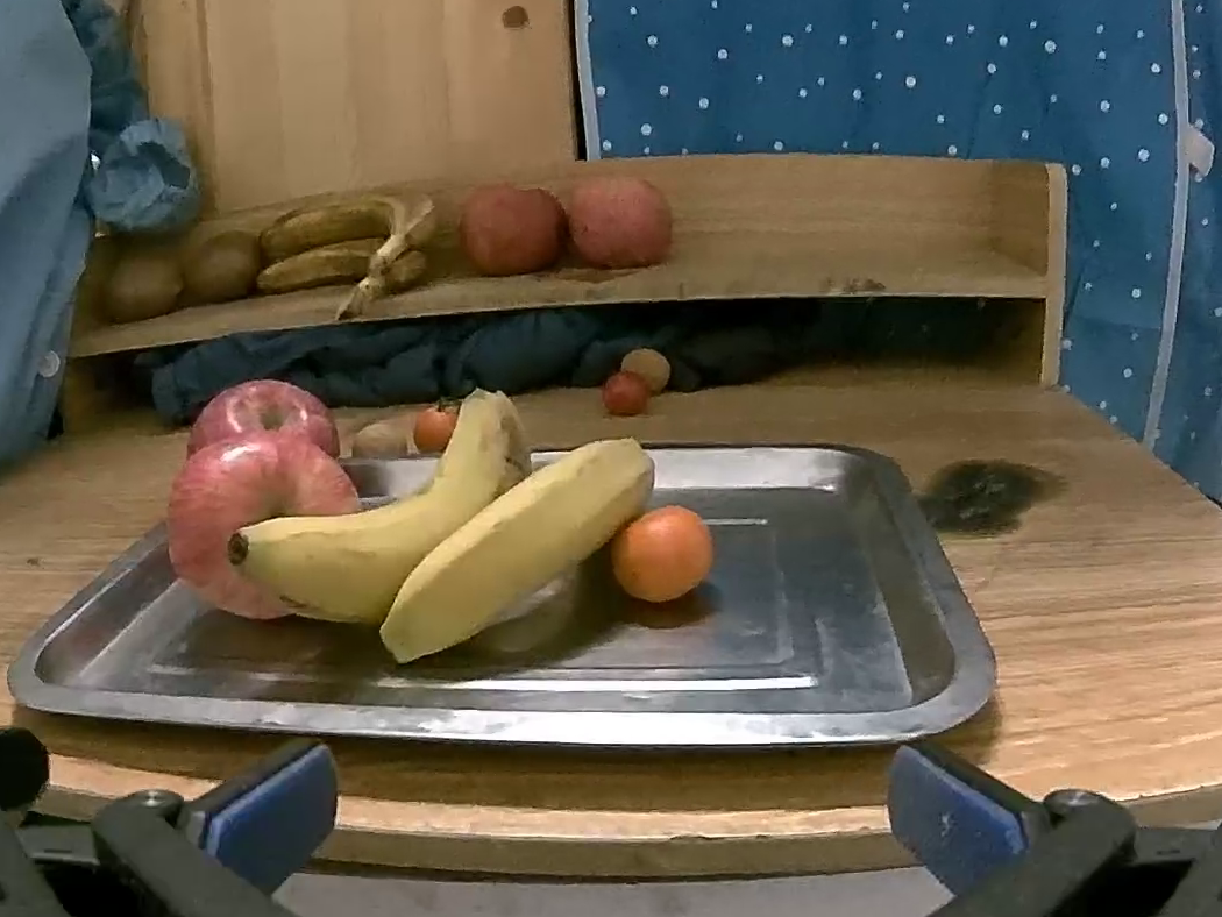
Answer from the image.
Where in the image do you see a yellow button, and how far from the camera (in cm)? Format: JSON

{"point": null, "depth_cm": null}

At which pixel can you see an orange, and how far away, in cm? Format: JSON

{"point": [662, 553], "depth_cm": 27}

Find a metal tray and give the pixel. Format: JSON

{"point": [837, 663]}

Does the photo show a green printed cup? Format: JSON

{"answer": false}

